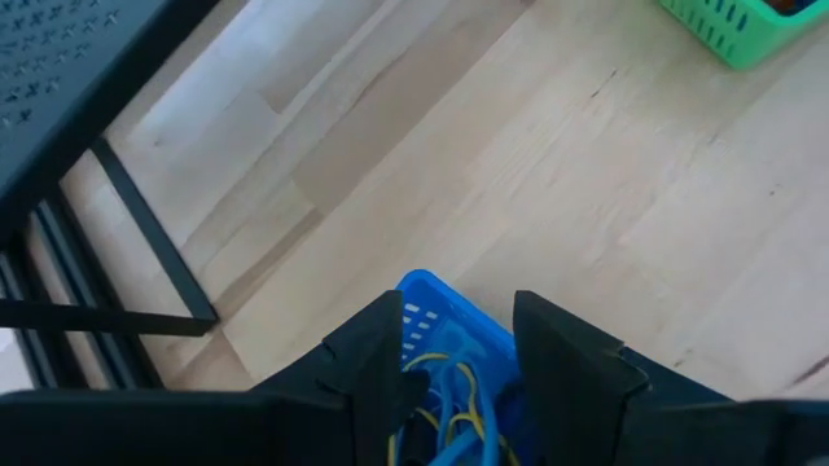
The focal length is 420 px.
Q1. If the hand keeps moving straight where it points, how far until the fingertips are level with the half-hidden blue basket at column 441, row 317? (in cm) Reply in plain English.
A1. It's 10.8 cm.

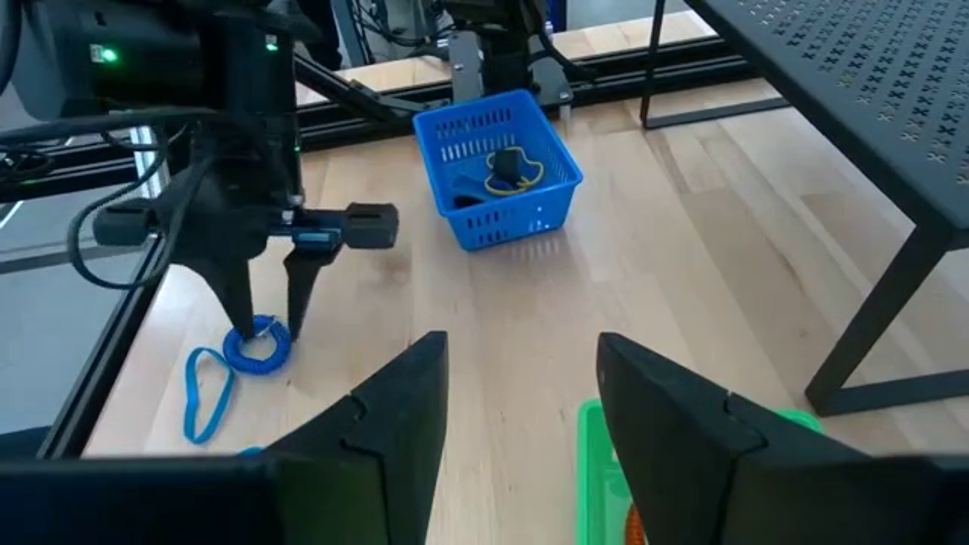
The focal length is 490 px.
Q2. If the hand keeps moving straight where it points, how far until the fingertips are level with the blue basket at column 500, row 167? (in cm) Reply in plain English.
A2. It's 35.8 cm.

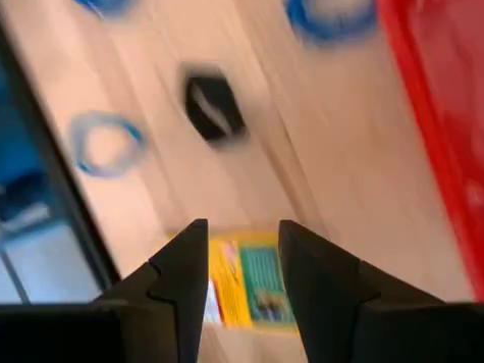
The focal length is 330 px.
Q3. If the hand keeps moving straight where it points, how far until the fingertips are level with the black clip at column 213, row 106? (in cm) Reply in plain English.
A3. It's 12.7 cm.

